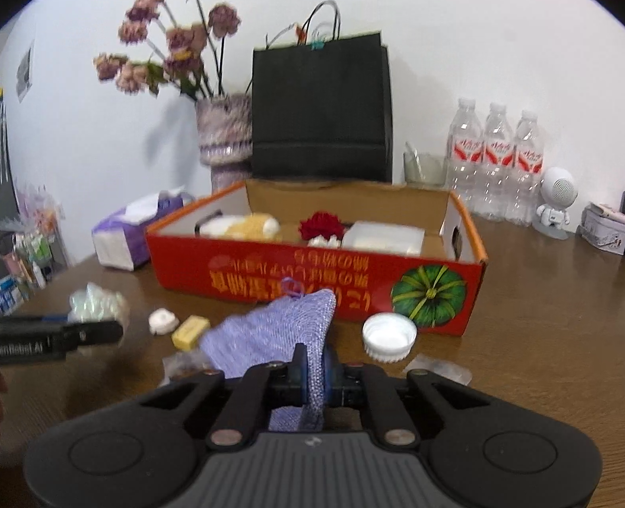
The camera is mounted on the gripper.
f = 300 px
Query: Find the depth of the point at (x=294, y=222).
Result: 47.5 cm
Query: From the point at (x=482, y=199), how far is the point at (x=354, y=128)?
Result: 27.2 cm
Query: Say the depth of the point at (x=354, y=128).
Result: 45.9 cm
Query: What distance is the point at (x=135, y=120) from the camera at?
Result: 75.6 cm
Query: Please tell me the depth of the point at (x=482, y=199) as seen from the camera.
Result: 48.9 cm
